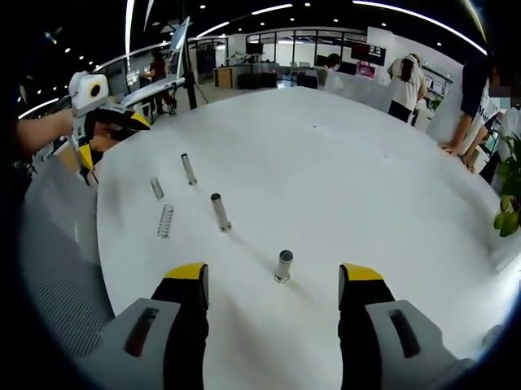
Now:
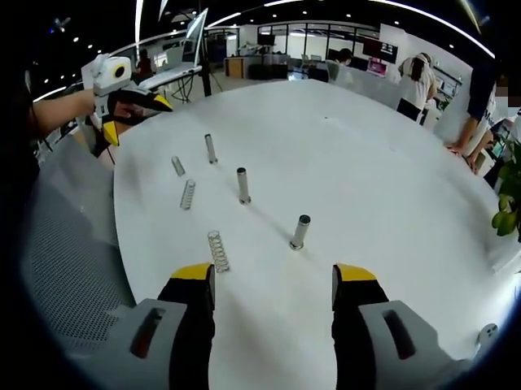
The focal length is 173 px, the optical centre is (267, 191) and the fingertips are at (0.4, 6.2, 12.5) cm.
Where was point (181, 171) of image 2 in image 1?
[159, 194]
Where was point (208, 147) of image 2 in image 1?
[186, 167]
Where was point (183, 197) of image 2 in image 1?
[161, 224]
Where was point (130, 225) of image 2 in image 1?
[112, 252]
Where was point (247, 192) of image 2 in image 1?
[225, 219]
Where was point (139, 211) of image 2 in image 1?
[120, 235]
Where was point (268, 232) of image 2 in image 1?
[251, 263]
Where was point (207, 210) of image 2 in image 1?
[186, 237]
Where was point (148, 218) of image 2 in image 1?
[129, 245]
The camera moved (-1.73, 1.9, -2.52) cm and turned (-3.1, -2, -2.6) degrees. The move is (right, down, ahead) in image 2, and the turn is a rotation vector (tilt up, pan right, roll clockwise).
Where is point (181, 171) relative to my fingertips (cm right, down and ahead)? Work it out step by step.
Match in image 1: (159, 194)
Lens distortion: too large to triangulate
Depth by eye ~ 28.7 cm
Right of the camera ~ -15.9 cm
Down from the camera ~ -3.8 cm
From the fingertips = (right, down, depth) - fingertips = (-15.9, -3.8, 28.7) - (0.4, 6.2, 12.5) = (-16.3, -10.0, 16.2) cm
Would the fingertips close on that exact spot? no
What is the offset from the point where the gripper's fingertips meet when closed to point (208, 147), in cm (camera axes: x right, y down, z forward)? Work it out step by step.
Match in image 1: (186, 167)
Lens distortion: too large to triangulate
Depth by eye ~ 28.2 cm
Right of the camera ~ -10.3 cm
Down from the camera ~ -7.8 cm
From the fingertips = (right, down, depth) - fingertips = (-10.3, -7.8, 28.2) - (0.4, 6.2, 12.5) = (-10.7, -14.0, 15.7) cm
Would the fingertips close on that exact spot? no
